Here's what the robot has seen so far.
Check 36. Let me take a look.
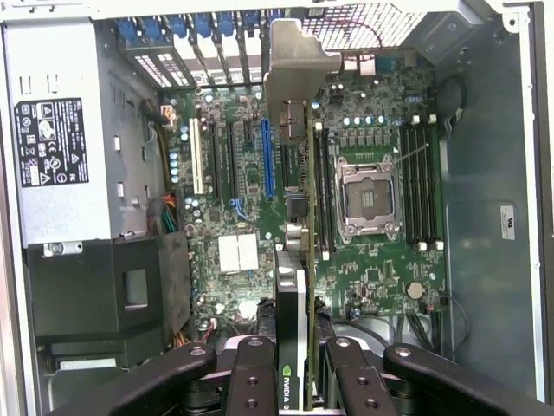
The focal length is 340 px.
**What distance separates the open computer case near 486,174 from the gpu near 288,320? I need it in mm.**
Approx. 287 millimetres.

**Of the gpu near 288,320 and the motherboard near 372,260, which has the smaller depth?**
The gpu.

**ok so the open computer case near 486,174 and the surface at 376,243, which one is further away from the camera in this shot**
The surface at 376,243.

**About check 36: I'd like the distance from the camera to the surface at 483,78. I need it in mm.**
Approx. 314 millimetres.

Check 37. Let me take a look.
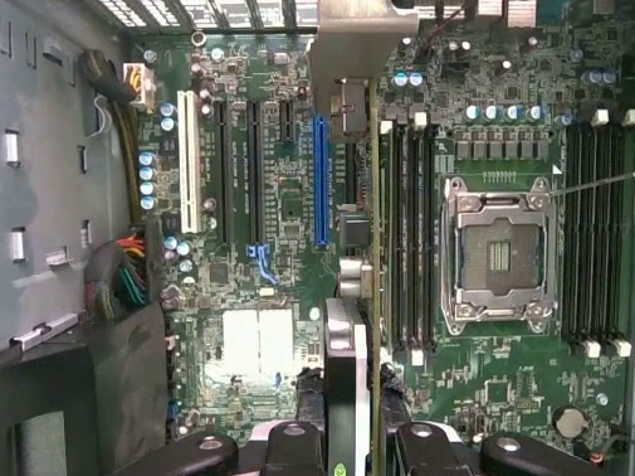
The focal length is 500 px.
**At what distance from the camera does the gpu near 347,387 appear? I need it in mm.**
Approx. 129 millimetres.

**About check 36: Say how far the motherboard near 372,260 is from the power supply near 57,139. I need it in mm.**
Approx. 340 millimetres.

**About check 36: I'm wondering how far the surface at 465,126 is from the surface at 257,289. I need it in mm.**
Approx. 291 millimetres.

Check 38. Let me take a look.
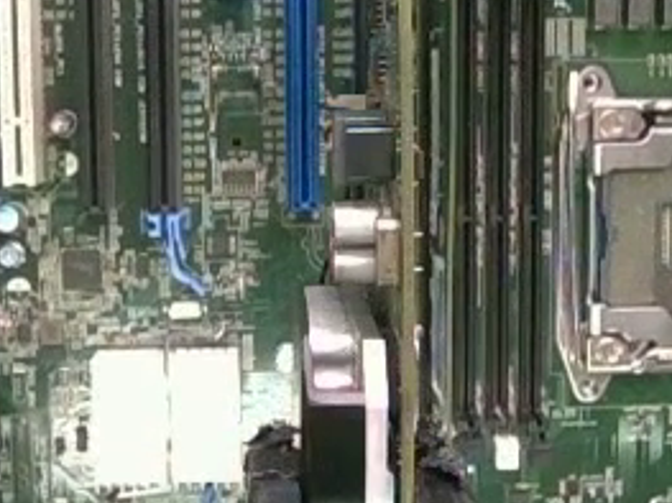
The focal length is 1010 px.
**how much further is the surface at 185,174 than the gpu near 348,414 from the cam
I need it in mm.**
Approx. 167 millimetres.

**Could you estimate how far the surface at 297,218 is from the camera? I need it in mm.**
Approx. 304 millimetres.

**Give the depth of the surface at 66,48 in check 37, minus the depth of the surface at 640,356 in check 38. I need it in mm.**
-76 millimetres.

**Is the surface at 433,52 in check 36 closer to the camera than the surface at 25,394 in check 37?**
Nope.

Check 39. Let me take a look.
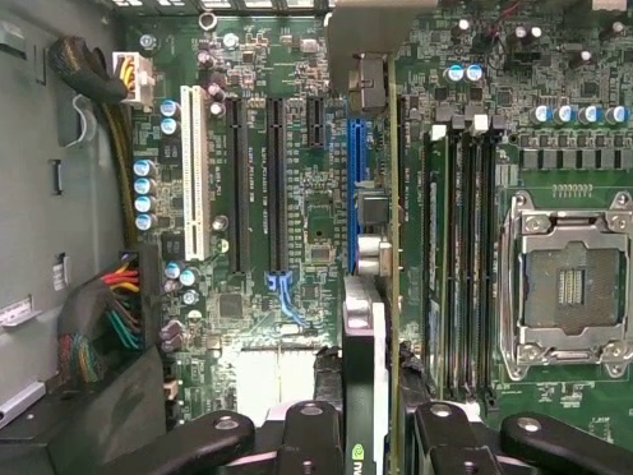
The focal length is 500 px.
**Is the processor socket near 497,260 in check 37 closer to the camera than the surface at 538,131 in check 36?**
Nope.

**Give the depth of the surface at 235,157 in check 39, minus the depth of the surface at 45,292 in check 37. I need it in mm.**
41 millimetres.

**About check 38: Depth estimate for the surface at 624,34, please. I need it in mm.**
Approx. 301 millimetres.

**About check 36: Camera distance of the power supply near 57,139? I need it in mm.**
Approx. 254 millimetres.

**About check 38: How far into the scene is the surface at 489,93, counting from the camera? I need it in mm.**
Approx. 300 millimetres.

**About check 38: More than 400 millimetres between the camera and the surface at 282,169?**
Nope.

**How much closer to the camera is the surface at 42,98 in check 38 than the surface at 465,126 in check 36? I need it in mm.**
64 millimetres.

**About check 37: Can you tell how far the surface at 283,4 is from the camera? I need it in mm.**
Approx. 268 millimetres.

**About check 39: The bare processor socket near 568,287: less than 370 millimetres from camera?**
Yep.

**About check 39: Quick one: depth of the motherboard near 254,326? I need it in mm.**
Approx. 272 millimetres.

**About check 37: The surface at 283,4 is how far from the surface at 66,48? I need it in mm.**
Approx. 113 millimetres.

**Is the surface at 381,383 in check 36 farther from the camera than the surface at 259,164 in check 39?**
Nope.

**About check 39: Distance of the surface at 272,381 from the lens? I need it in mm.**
Approx. 272 millimetres.

